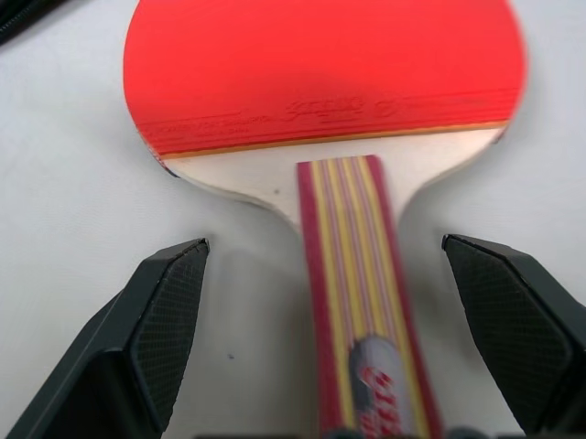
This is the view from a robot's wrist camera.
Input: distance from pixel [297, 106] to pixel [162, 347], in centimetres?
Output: roughly 8.0 centimetres
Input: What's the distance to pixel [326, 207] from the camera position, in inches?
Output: roughly 3.7 inches
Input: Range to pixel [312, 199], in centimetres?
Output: roughly 9.5 centimetres
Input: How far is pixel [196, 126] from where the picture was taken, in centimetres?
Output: roughly 11.2 centimetres
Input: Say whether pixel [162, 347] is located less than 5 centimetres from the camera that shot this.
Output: no
